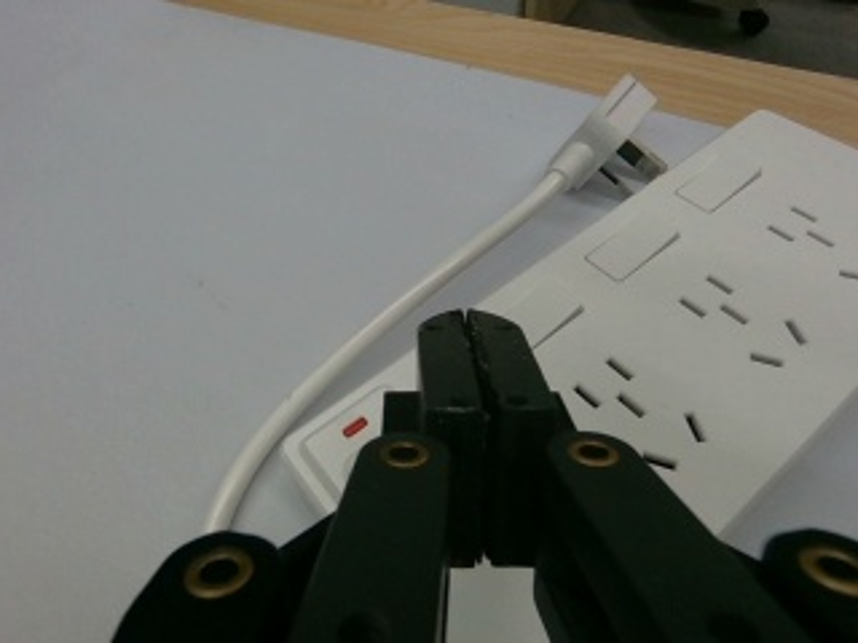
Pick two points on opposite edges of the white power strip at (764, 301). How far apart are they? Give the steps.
True size ≈ 8.5 cm
Opposite edges: (649, 186), (852, 389)
Apparent size = √((852 − 649)² + (389 − 186)²) = 287 px
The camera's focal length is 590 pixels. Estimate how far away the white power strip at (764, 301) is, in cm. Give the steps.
Distance = focal length × true size ÷ apparent size = 590 × 8.5 ÷ 287 = 17.5 cm
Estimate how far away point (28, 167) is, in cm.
27.4
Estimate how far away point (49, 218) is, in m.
0.25
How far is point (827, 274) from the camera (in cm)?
16.8
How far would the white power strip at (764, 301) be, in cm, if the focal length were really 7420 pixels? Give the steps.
Distance = focal length × true size ÷ apparent size = 7420 × 8.5 ÷ 287 = 219.8 cm
